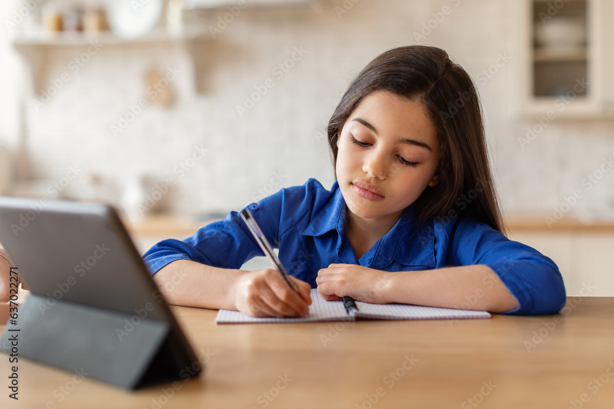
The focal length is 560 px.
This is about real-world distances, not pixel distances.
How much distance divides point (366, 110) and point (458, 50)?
2163 millimetres

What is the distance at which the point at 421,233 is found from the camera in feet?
4.28

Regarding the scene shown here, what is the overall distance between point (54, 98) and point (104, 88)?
12.5 inches

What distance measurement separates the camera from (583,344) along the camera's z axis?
74 cm

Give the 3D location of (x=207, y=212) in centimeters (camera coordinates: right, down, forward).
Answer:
(-58, 5, 325)

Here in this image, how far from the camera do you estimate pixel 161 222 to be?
2971mm

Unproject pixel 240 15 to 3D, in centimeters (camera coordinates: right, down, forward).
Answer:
(-38, -110, 323)

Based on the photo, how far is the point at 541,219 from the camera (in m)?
2.78

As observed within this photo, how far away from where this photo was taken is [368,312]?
892 millimetres

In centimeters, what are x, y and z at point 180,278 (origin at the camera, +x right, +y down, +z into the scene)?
(-23, 14, 102)

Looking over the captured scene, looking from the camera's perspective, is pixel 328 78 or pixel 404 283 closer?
pixel 404 283

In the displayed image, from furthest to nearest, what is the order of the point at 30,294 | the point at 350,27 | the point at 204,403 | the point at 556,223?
the point at 350,27 > the point at 556,223 > the point at 30,294 > the point at 204,403

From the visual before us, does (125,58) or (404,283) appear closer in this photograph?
(404,283)

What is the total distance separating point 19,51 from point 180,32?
37.7 inches

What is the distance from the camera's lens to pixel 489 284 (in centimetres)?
94

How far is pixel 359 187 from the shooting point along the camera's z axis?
1.18 metres

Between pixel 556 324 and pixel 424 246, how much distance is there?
45 centimetres

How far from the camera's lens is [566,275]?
2.69 meters

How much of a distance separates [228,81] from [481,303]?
2644 mm

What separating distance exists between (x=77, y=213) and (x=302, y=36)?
9.42ft

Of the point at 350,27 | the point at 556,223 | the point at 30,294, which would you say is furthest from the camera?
the point at 350,27

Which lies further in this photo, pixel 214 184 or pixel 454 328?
pixel 214 184

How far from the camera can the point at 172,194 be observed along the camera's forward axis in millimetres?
3393
